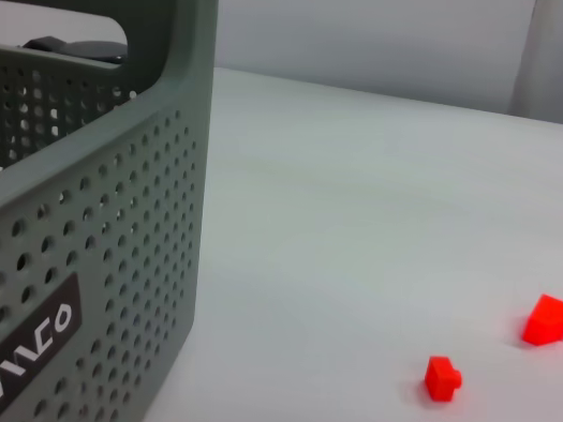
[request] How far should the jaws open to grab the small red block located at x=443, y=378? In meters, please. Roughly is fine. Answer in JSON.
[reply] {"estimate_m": 0.02}
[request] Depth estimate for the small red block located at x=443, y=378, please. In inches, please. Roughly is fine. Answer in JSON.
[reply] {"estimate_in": 12}
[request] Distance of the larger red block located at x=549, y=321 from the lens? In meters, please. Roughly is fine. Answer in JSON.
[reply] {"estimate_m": 0.36}
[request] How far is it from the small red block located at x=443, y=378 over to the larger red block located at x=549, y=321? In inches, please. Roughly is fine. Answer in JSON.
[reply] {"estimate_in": 3}
